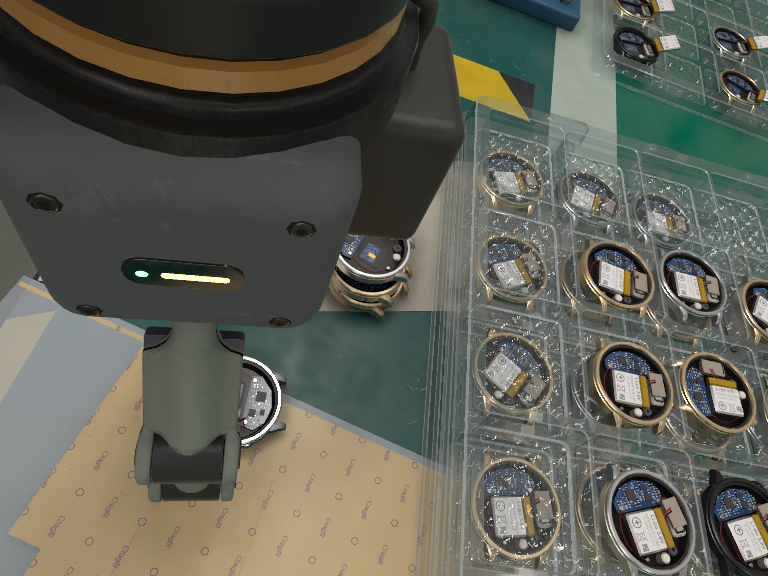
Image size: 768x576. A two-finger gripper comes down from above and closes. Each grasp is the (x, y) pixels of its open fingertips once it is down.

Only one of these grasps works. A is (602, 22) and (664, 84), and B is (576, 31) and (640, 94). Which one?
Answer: A

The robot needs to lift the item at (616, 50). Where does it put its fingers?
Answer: [[601, 29], [672, 77]]

